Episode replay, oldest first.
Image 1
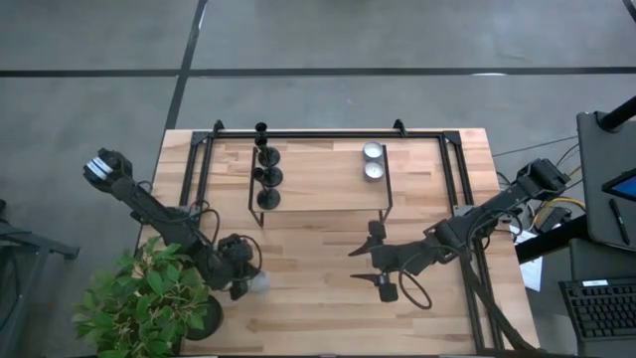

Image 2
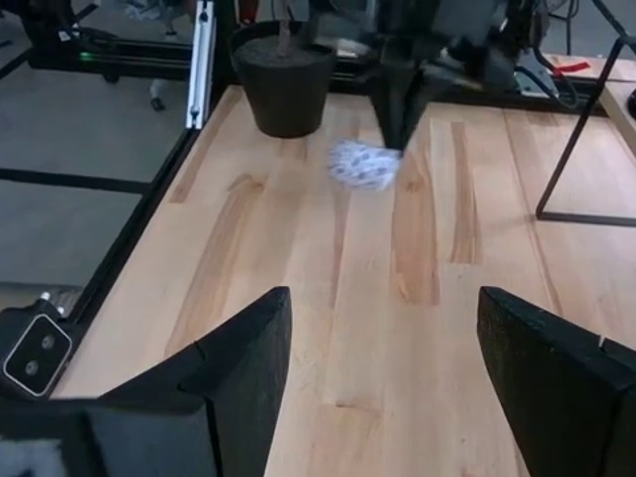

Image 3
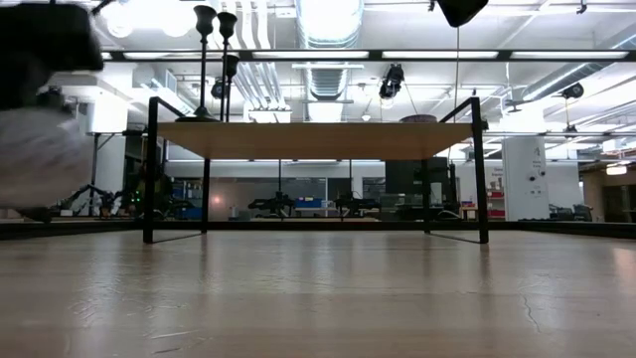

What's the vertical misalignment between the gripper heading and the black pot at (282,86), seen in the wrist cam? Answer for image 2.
2 inches up
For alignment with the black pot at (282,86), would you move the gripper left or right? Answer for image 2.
Left
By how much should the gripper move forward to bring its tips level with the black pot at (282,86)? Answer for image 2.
15 inches
